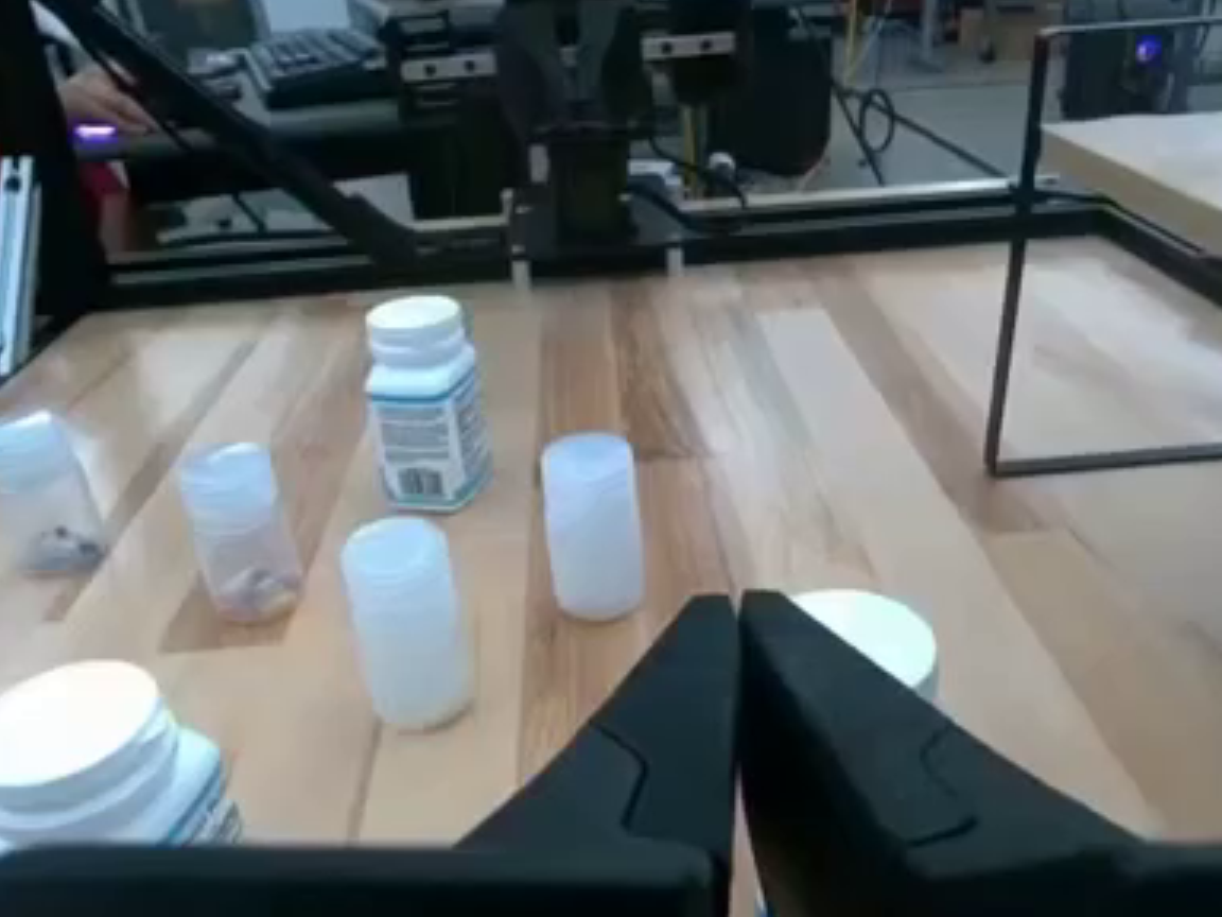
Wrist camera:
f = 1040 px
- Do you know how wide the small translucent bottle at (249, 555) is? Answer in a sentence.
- To fit around the small translucent bottle at (249, 555), the fingers should spread 3.1 centimetres.
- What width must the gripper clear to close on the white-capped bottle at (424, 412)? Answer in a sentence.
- The white-capped bottle at (424, 412) measures 4.5 centimetres across.
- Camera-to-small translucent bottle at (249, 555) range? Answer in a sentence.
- Relative to the camera, the small translucent bottle at (249, 555) sits at a depth of 37.0 centimetres.
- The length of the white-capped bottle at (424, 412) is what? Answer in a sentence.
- Measured end to end, the white-capped bottle at (424, 412) is approximately 9.1 centimetres.
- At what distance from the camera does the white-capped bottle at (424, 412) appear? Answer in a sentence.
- The camera sees the white-capped bottle at (424, 412) at a depth of 42.4 centimetres.
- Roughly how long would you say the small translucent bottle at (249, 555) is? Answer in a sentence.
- Based on the photo, the length of the small translucent bottle at (249, 555) is estimated at 6.7 centimetres.
